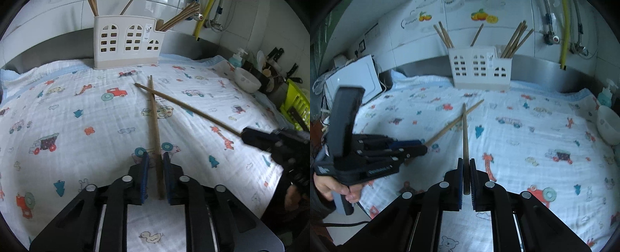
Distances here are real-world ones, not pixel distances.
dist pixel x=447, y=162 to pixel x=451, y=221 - 9.0 cm
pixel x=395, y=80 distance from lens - 49.8 cm
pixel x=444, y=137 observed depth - 21.8 cm
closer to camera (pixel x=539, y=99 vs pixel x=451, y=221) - Pixel x=451, y=221
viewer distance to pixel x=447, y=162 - 17.8 cm
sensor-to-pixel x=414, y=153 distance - 17.0 cm
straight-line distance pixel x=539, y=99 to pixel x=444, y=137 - 29.2 cm
